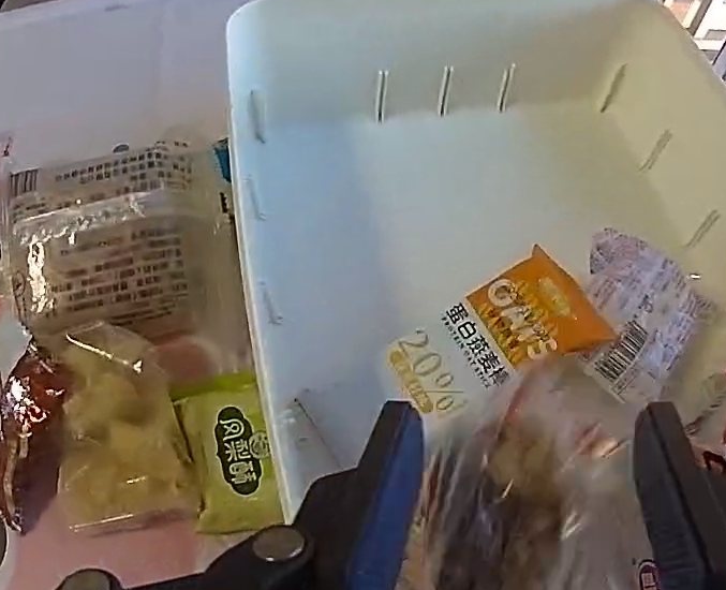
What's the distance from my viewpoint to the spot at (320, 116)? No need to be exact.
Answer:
14 inches
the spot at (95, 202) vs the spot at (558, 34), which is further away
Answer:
the spot at (558, 34)
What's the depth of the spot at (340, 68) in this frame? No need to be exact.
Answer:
13 inches
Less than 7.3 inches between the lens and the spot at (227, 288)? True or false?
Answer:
false
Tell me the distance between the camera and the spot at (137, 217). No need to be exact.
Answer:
11 inches
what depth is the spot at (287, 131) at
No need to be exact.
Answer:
14 inches
